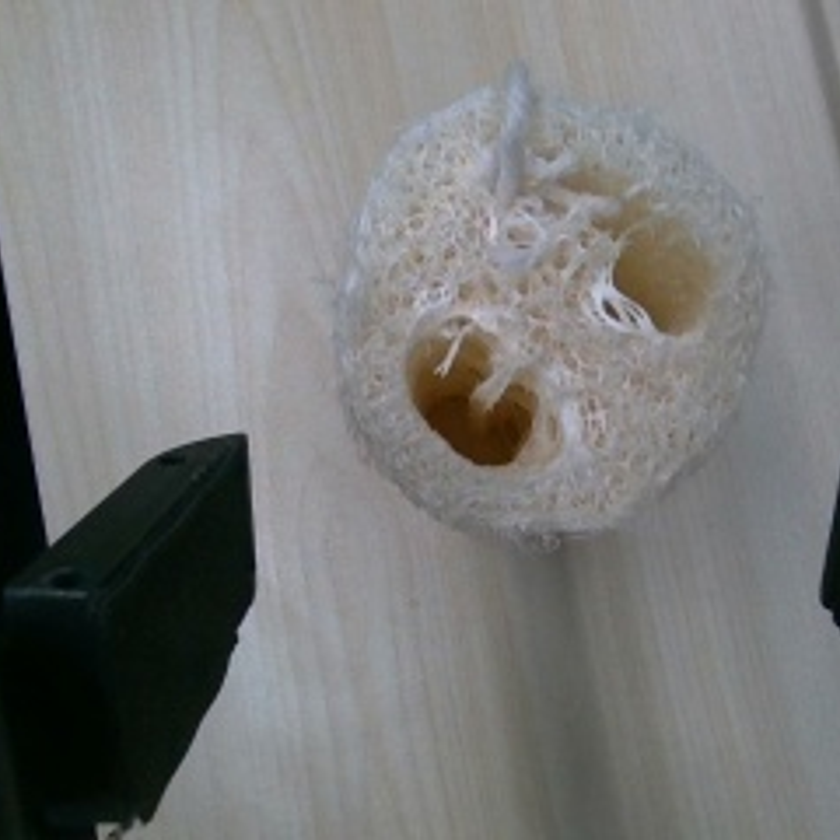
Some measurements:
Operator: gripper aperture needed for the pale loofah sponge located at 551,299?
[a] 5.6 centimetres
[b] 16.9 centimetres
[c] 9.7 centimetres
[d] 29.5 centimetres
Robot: a
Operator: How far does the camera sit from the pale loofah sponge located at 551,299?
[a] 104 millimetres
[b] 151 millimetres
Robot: a
